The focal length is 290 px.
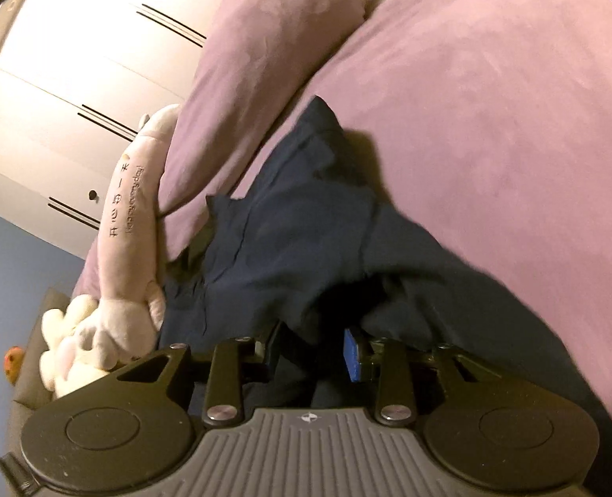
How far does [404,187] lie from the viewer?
0.614 feet

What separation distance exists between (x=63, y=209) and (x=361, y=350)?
2593 millimetres

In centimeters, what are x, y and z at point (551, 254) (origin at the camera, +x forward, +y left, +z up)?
(9.6, -10.8, -0.2)

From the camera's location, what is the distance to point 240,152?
462 mm

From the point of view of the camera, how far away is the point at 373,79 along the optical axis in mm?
273

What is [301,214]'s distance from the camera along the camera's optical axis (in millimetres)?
171

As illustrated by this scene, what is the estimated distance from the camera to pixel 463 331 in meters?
0.102

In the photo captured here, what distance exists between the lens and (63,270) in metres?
1.825

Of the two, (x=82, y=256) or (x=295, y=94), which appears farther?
(x=82, y=256)

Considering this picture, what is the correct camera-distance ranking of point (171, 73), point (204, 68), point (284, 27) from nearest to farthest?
1. point (284, 27)
2. point (204, 68)
3. point (171, 73)

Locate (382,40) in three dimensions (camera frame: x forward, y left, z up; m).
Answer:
(0.294, -0.095, 0.263)

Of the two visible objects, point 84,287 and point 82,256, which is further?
point 82,256

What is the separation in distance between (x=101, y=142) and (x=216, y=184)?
1.832m

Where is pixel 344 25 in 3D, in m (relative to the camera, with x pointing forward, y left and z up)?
(0.366, -0.059, 0.356)

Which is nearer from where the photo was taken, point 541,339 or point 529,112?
point 541,339

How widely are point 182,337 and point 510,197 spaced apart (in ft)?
1.214

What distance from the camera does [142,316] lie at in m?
0.560

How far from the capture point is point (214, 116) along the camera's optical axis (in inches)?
16.87

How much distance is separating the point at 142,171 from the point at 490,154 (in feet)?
1.976

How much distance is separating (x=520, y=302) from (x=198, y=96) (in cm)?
53.0

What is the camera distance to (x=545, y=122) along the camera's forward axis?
0.365 ft

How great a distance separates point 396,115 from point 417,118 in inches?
0.99

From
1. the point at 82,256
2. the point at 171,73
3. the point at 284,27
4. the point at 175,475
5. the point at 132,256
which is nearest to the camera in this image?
the point at 175,475
